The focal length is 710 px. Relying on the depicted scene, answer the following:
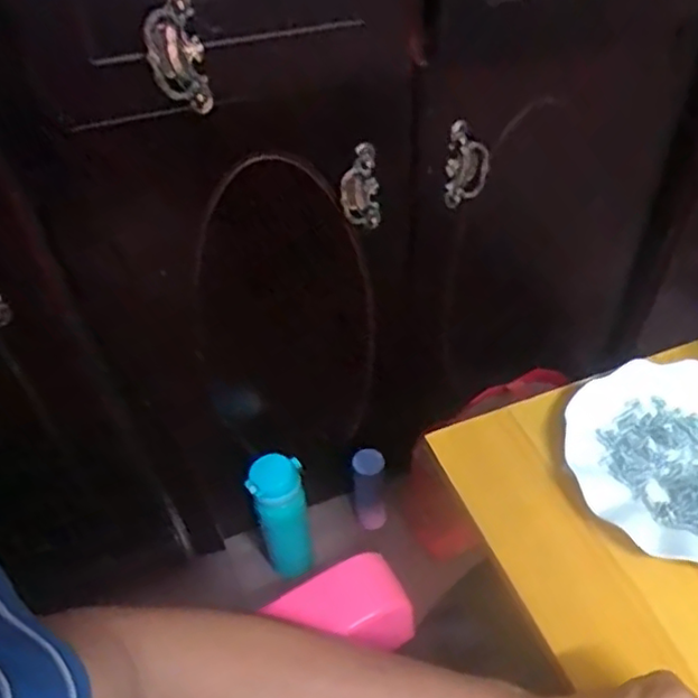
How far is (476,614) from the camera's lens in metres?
0.517

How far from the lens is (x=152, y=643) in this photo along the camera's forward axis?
1.192ft

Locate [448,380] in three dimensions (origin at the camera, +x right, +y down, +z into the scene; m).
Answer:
(0.149, 0.049, 1.049)

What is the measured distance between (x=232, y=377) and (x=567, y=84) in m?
0.481

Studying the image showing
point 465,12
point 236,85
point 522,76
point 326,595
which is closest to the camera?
point 326,595

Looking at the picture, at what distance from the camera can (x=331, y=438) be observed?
0.967 metres

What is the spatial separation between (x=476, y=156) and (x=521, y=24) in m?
0.121

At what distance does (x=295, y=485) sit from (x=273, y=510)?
40 mm

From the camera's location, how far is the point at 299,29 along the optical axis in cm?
60.1

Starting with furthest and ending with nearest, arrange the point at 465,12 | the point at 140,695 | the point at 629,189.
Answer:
the point at 629,189, the point at 465,12, the point at 140,695

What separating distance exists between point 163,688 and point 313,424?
1.950ft

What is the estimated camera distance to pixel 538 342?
102.7cm

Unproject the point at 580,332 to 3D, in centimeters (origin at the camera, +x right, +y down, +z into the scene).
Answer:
(33.7, -2.3, 101.7)

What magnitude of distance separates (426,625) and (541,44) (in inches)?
22.22

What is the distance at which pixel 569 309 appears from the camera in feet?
3.280

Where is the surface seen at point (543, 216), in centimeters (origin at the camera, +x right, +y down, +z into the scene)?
(24.7, -16.2, 91.0)

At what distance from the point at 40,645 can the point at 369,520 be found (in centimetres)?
73.4

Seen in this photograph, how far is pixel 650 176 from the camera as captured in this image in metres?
0.890

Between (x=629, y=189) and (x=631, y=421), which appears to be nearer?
(x=631, y=421)

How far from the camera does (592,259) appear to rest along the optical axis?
37.72 inches

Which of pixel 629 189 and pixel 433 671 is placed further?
pixel 629 189

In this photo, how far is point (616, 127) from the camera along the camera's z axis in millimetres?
839

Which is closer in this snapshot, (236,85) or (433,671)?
(433,671)
